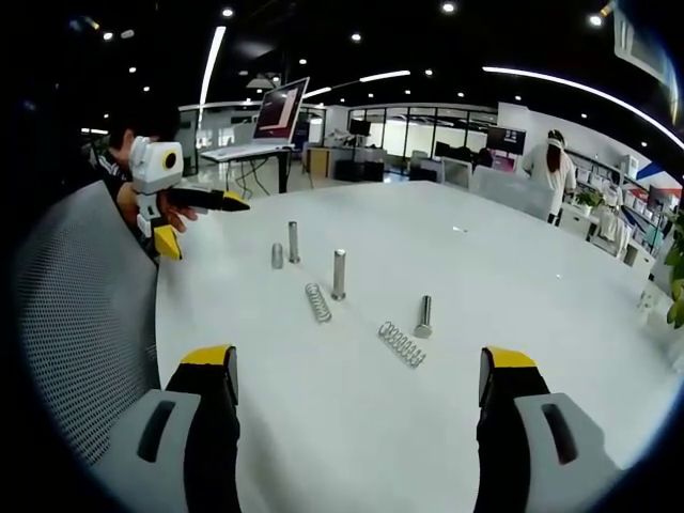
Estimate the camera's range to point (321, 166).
488.3 centimetres
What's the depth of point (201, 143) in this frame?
403.6 centimetres
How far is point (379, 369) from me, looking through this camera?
17.1 centimetres
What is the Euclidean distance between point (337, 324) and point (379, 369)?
6.5 centimetres
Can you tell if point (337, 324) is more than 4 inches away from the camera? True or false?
true
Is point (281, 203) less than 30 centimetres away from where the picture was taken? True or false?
false
